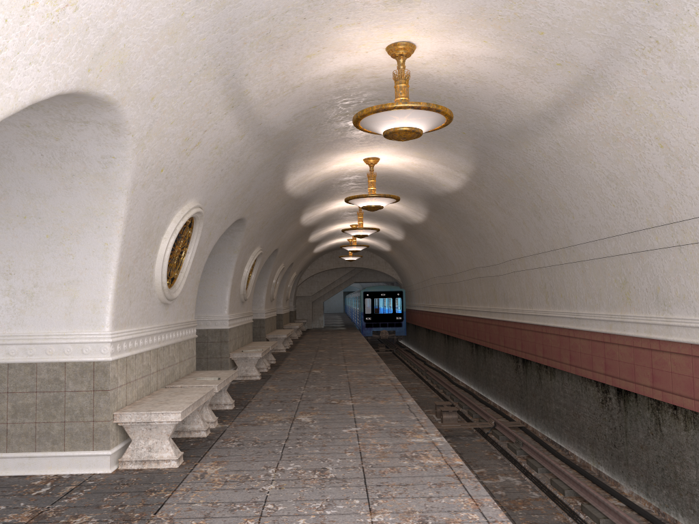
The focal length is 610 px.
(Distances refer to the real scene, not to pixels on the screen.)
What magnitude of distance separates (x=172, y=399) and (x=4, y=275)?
6.36 ft

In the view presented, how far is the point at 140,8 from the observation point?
143 inches

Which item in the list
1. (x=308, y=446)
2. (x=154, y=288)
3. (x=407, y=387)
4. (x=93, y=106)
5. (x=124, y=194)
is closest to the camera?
(x=93, y=106)

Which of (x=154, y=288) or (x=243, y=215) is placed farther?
(x=243, y=215)

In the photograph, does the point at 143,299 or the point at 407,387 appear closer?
the point at 143,299

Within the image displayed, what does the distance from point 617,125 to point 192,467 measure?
17.0ft

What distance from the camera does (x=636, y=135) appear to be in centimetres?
582

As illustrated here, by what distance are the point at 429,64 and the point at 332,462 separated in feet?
13.8

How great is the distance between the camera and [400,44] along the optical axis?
19.6ft

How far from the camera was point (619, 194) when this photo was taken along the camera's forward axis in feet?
22.2

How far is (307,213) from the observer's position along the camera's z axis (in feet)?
49.4

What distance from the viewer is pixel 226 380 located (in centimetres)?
775

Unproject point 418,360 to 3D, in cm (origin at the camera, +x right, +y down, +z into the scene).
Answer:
(278, 396, 2429)

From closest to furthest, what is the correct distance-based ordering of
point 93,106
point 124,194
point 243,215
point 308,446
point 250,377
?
point 93,106
point 124,194
point 308,446
point 243,215
point 250,377

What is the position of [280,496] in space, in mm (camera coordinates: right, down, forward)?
(-524, 1772, 4575)

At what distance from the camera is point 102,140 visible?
4686mm

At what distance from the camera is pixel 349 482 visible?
488 centimetres

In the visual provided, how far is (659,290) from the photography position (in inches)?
261

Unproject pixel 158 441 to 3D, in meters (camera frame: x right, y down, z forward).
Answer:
(-1.73, 1.62, 5.48)

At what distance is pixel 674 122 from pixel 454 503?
3702 mm

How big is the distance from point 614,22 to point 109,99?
384 centimetres

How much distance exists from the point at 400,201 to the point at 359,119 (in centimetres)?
912

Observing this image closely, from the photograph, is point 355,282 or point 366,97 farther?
point 355,282
